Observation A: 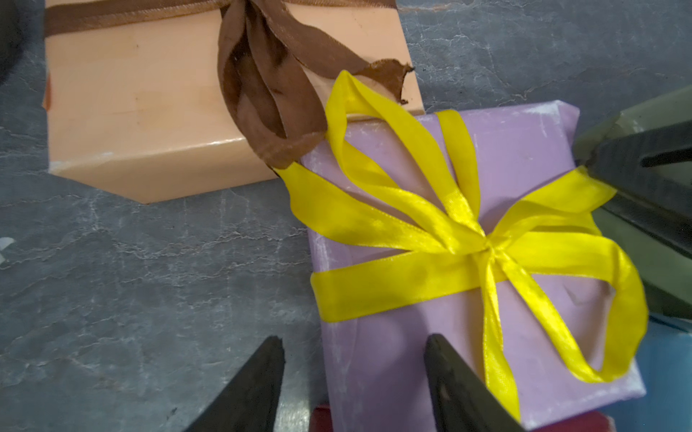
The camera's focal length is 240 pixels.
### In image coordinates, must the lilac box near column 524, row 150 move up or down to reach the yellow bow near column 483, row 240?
down

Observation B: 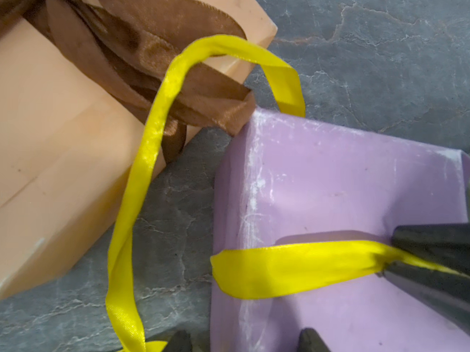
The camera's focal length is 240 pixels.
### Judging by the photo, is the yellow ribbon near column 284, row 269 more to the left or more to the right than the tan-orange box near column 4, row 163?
right

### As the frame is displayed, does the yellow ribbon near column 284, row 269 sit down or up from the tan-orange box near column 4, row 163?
down

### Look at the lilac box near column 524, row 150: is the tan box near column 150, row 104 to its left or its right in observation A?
left

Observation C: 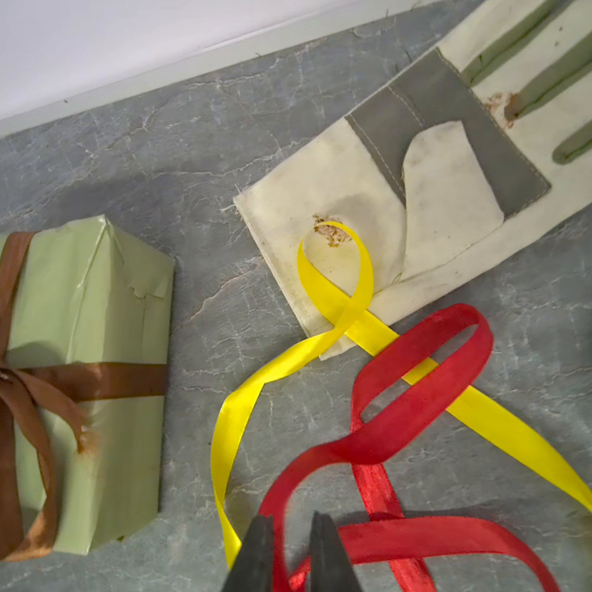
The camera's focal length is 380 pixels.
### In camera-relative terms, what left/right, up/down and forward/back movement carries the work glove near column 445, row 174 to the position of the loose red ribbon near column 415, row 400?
left: 2.5 cm; down: 12.5 cm; back: 2.1 cm

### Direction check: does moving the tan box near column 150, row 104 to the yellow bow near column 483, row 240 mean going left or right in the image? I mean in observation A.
right

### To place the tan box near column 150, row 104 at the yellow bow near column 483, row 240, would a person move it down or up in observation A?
down

